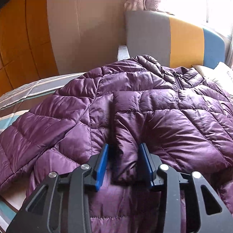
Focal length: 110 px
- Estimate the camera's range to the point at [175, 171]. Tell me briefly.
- 6.4 cm, roughly.
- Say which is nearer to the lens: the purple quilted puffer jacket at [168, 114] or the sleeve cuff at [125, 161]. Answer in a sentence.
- The sleeve cuff is in front.
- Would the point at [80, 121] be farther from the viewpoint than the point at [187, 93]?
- no
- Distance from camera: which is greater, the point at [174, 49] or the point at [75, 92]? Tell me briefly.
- The point at [174, 49], by depth.
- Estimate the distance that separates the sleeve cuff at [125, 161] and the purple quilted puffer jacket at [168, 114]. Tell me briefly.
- Roughly 7.7 cm.
